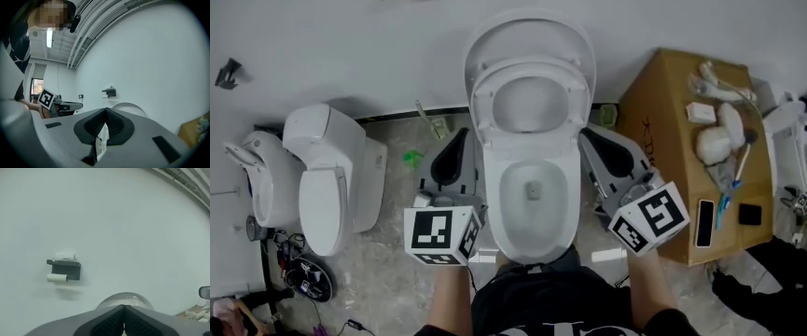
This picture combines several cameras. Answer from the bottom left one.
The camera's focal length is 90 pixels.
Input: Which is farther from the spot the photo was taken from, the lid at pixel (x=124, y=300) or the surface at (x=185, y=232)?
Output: the surface at (x=185, y=232)
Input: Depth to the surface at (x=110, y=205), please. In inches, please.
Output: about 26.4 inches
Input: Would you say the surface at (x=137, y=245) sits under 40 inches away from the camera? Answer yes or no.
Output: yes
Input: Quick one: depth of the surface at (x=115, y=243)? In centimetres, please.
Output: about 60.2 centimetres
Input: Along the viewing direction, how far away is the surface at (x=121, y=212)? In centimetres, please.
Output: about 67.1 centimetres
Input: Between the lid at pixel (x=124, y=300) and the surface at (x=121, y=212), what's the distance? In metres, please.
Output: about 0.616 metres
